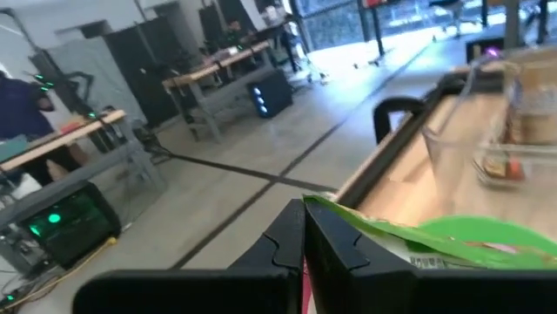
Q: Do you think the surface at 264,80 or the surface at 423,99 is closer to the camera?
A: The surface at 423,99.
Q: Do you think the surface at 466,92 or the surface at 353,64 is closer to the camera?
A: The surface at 466,92.
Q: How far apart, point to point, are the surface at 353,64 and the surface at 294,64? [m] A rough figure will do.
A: 1.0 m.
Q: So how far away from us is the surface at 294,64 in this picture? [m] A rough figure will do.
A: 4.9 m.
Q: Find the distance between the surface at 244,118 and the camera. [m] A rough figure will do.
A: 4.3 m.
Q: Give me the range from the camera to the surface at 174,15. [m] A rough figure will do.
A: 4.4 m.
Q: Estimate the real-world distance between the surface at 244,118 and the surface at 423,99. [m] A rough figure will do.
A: 3.9 m.
